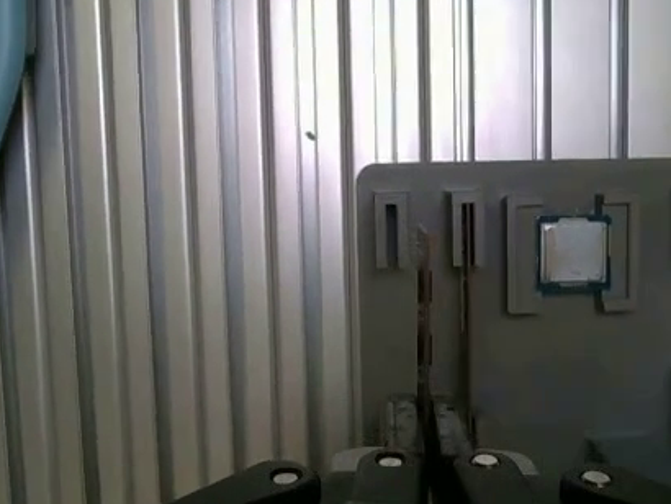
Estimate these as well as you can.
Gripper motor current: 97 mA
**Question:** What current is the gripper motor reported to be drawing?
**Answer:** The gripper motor is reported to be drawing 97 mA.

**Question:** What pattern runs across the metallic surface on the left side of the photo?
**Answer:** Parallel lengthwise ridges and grooves

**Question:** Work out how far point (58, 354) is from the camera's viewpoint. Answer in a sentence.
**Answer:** From where the picture was taken, point (58, 354) is about 34.4 cm away.

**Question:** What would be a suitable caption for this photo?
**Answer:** A robot gripper works beside a grey holder with a computer chip in it, on a ribbed metal surface.

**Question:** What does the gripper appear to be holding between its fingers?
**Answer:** It appears to be holding a thin, upright board-like piece seen nearly edge-on.

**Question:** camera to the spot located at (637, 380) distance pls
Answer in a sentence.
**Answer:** Looking through the camera, the spot located at (637, 380) is about 31.9 cm away.

